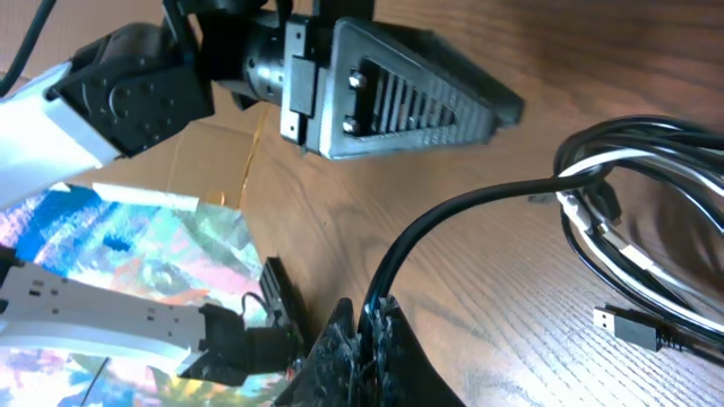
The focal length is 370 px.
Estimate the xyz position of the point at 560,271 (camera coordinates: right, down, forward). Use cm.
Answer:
(13.9, 4.8, 25.1)

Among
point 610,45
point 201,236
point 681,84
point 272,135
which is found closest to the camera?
point 681,84

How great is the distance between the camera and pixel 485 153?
1.059ft

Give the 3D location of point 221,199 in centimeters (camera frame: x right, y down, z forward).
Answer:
(-36.8, -0.6, 98.3)

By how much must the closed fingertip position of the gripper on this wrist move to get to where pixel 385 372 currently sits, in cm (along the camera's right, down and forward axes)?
(0.5, -0.5, -3.1)

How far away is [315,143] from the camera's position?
190mm

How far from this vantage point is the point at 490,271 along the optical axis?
299mm

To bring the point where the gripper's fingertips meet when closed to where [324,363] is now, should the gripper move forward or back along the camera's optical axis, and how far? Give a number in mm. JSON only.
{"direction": "back", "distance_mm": 27}

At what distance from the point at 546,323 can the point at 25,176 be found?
35.2 centimetres

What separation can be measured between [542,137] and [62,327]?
451 millimetres

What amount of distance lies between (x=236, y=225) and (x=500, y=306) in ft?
2.906

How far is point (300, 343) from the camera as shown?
50.6cm

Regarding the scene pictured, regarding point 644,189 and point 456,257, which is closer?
point 644,189

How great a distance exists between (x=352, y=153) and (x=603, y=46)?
202 millimetres

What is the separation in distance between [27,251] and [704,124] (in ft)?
3.804

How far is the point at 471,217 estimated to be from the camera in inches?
12.76

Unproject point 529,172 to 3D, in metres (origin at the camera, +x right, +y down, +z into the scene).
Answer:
(0.132, -0.023, 0.283)

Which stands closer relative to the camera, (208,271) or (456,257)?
(456,257)

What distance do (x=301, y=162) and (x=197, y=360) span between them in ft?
1.208

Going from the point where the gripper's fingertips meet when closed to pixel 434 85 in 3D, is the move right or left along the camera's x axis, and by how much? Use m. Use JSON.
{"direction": "right", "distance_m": 0.034}

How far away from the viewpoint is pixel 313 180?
2.013 feet

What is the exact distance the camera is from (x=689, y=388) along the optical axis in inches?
7.38

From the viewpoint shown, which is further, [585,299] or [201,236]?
[201,236]

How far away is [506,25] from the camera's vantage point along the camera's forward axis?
1.066 feet

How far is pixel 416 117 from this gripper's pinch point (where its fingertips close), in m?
0.109

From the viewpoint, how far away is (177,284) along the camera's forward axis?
3.422ft

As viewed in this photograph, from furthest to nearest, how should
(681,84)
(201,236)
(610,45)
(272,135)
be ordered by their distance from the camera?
(201,236)
(272,135)
(610,45)
(681,84)
